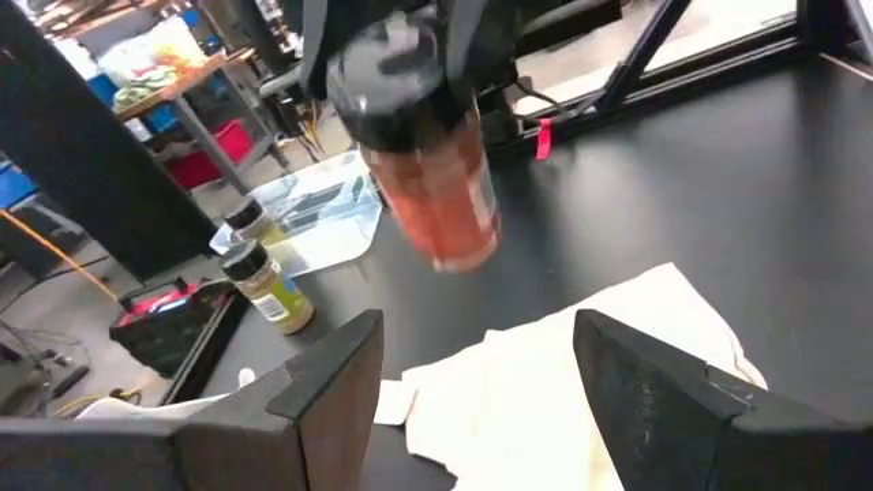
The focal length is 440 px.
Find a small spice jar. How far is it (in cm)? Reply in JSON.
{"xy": [253, 225], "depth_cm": 52.2}
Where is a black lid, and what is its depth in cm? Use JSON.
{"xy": [396, 101], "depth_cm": 12.6}
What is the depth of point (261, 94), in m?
0.950
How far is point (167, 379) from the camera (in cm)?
204.6
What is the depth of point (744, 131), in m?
0.427
